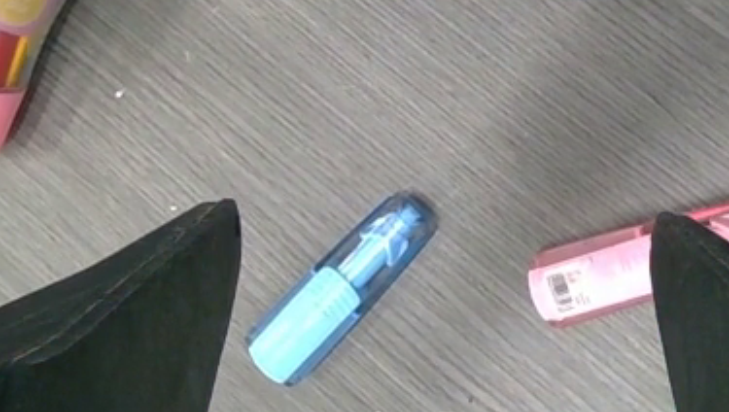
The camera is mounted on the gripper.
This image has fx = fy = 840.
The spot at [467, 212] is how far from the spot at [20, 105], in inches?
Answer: 7.4 inches
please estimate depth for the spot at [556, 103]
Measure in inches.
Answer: 11.3 inches
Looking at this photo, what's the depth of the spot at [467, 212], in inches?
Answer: 11.9 inches
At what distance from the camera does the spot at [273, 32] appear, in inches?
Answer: 12.4 inches
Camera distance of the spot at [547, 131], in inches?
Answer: 11.4 inches
